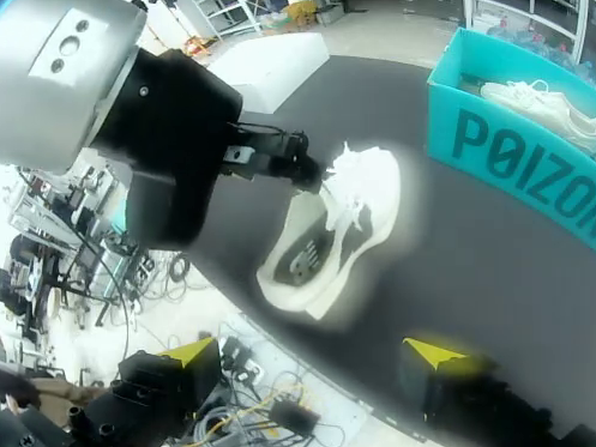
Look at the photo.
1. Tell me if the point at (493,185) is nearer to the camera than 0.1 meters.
No.
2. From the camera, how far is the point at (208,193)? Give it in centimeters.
About 14.7 centimeters.
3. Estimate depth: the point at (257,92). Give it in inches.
About 21.8 inches.
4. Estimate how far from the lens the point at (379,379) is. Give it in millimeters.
About 279 millimeters.
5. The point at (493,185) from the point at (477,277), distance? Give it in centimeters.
About 16.5 centimeters.
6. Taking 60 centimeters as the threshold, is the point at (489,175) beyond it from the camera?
No.
